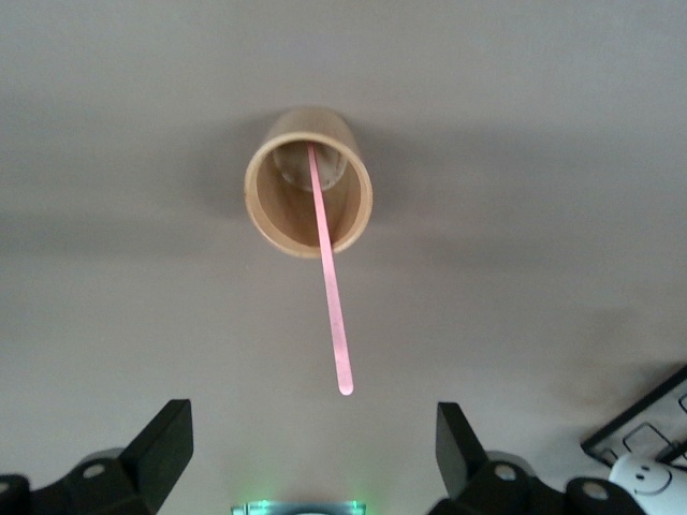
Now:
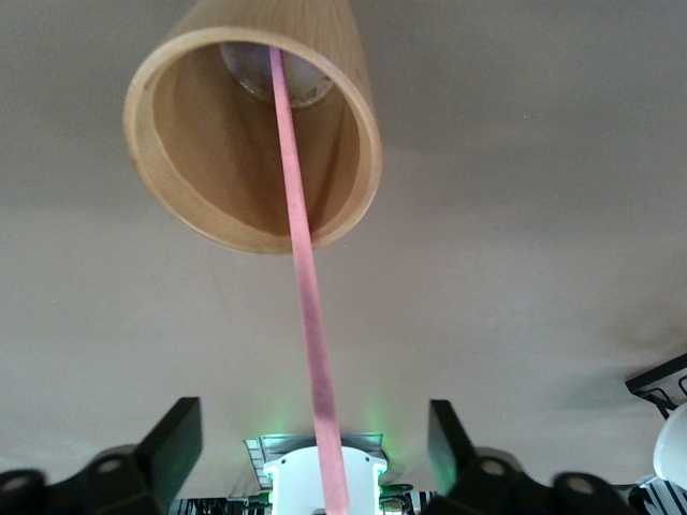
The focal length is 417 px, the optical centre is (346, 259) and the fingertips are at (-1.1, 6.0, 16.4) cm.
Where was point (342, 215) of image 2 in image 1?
[349, 234]
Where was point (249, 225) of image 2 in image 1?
[295, 241]
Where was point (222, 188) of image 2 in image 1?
[279, 222]
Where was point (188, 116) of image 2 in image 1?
[263, 183]
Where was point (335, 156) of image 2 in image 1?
[343, 210]
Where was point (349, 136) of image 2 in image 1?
[352, 195]
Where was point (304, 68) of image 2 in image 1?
[323, 167]
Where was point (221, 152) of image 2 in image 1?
[277, 206]
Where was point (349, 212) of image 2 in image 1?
[353, 232]
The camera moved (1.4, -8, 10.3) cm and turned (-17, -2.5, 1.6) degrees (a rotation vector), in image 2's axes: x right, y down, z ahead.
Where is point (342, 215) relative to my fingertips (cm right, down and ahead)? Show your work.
In image 1: (349, 234)
Lens distortion: small
Corrected for the turn = (349, 234) rotated by (17, 2.5, -1.6) degrees = (366, 103)
Shift in y = 103 − 215 = -112 px
Pixels from centre = 103 − 259 = -156 px
Depth = (focal length × move down − pixels from centre × move ahead) ÷ shift = (417 × (-8) − (-156) × 10.3) ÷ (-112) = (-3336 − (-1606.8)) ÷ (-112) = -1729.2 ÷ (-112) = 15.4 cm
Right of the camera = (x − centre x) × depth ÷ focal length = (342 − 346) × 15.4 ÷ 417 = -0.1 cm
Down from the camera = (y − centre y) × depth ÷ focal length = (215 − 259) × 15.4 ÷ 417 = -1.6 cm
Offset = (right, down, depth) − fingertips = (-0.1, -1.6, 15.4) − (-1.1, 6.0, 16.4) = (1.0, -7.6, -1.0) cm
Would closing now pinch that exact spot? no
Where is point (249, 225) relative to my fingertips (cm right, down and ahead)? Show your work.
In image 1: (295, 241)
Lens distortion: small
Corrected for the turn = (295, 241) rotated by (17, 2.5, -1.6) degrees = (309, 113)
Shift in y = 113 − 225 = -112 px
Pixels from centre = 113 − 259 = -146 px
Depth = (focal length × move down − pixels from centre × move ahead) ÷ shift = (417 × (-8) − (-146) × 10.3) ÷ (-112) = (-3336 − (-1503.8)) ÷ (-112) = -1832.2 ÷ (-112) = 16.4 cm
Right of the camera = (x − centre x) × depth ÷ focal length = (249 − 346) × 16.4 ÷ 417 = -3.8 cm
Down from the camera = (y − centre y) × depth ÷ focal length = (225 − 259) × 16.4 ÷ 417 = -1.3 cm
Offset = (right, down, depth) − fingertips = (-3.8, -1.3, 16.4) − (-1.1, 6.0, 16.4) = (-2.7, -7.3, 0.0) cm
Would closing now pinch that exact spot? no
